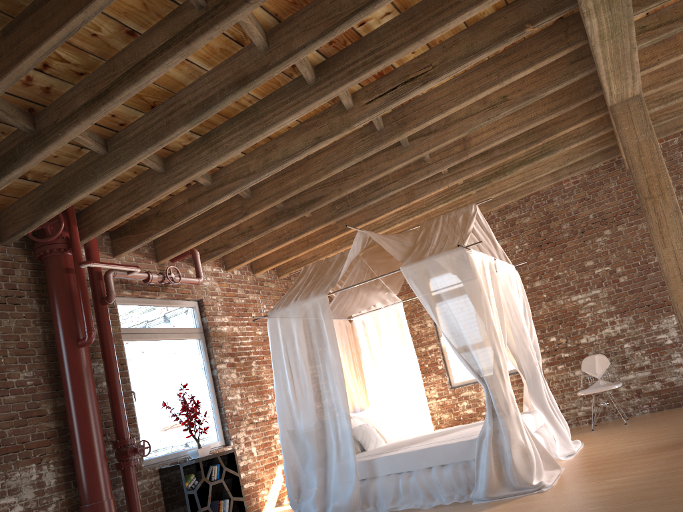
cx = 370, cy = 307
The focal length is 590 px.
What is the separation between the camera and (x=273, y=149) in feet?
17.4

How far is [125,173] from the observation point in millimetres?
5152

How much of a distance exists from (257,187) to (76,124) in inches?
93.4

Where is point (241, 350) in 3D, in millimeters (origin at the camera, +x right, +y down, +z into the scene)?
(-1666, 562, 7608)

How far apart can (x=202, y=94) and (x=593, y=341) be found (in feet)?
19.6

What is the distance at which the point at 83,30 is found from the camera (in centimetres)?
345

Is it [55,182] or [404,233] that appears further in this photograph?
[404,233]

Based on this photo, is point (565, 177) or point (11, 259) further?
point (565, 177)

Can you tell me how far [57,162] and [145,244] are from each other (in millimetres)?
2018

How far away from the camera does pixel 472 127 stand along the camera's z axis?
5.69 meters

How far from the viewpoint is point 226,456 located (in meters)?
6.59

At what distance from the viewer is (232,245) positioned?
6.99 meters

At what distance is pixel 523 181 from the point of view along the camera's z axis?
778 centimetres

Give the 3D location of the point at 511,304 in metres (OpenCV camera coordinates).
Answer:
(1.46, -0.03, 6.07)

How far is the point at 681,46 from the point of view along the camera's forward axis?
542cm

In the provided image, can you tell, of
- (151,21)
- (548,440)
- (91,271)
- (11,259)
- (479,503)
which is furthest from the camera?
(548,440)

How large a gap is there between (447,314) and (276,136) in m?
2.22

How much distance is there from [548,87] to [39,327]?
16.6 ft

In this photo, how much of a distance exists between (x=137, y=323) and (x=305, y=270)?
193cm

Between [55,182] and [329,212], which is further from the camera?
[329,212]

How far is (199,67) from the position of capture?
406cm

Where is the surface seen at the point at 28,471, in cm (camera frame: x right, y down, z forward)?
(-280, 135, 483)

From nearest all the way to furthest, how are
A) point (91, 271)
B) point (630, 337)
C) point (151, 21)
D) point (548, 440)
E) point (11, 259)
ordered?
point (151, 21), point (11, 259), point (91, 271), point (548, 440), point (630, 337)
